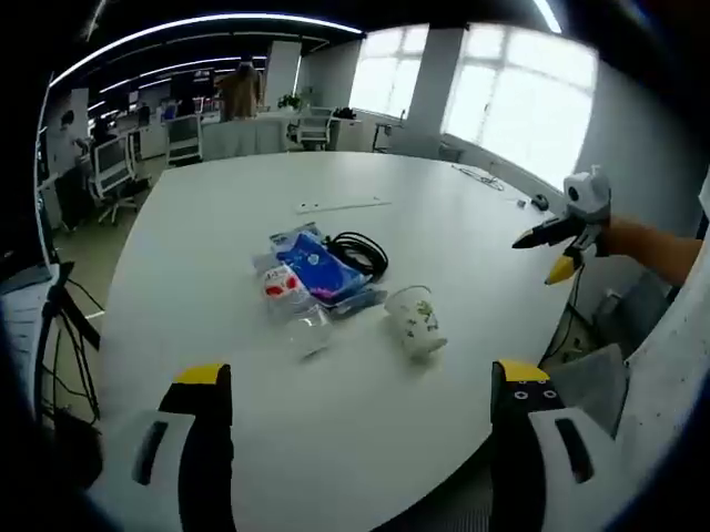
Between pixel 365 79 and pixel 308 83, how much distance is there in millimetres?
2227

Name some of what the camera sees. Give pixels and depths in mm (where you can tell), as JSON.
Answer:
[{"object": "white table", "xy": [466, 222], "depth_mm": 698}, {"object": "black cable coil", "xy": [361, 253]}, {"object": "tipped paper cup", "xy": [416, 321], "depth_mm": 280}]

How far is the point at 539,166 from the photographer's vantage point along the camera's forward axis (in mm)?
1712

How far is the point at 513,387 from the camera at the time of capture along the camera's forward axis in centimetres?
7.3

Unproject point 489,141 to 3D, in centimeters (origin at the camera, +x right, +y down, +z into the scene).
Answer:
(146.0, -138.6, 210.0)

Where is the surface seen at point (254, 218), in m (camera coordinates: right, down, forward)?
(-0.244, -0.101, 0.488)

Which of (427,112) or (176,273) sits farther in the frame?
(427,112)

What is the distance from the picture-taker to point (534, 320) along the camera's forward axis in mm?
390

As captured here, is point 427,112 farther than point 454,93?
Yes

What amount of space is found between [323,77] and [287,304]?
6157 mm

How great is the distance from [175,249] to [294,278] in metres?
0.296

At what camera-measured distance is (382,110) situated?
3.354 meters

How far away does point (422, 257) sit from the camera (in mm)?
487

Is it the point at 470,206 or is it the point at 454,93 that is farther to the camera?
the point at 454,93

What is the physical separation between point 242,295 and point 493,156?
8.935 ft

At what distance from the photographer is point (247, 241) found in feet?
1.390

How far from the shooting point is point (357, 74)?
3.507m

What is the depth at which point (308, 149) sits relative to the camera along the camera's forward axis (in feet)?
10.507
